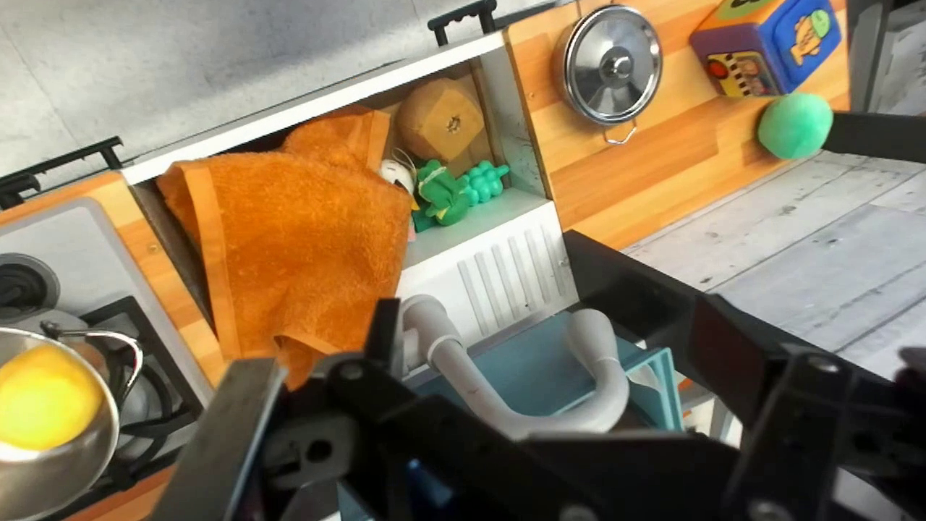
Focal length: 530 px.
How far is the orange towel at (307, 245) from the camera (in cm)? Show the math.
True size ≈ 16.3 cm
Opposite edges: (209, 284), (408, 207)
Apparent size = √((408 - 209)² + (284 - 207)²) = 213 px
Depth = focal length · true size / apparent size = 530 · 16.3 / 213 = 40.6 cm
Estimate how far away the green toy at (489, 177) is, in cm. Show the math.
True size ≈ 5.5 cm
Opposite edges: (464, 191), (509, 168)
Apparent size = √((509 - 464)² + (191 - 168)²) = 51 px
Depth = focal length · true size / apparent size = 530 · 5.5 / 51 = 57.2 cm
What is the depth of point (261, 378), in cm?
10.9
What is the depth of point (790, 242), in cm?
45.2
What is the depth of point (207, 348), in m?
0.42
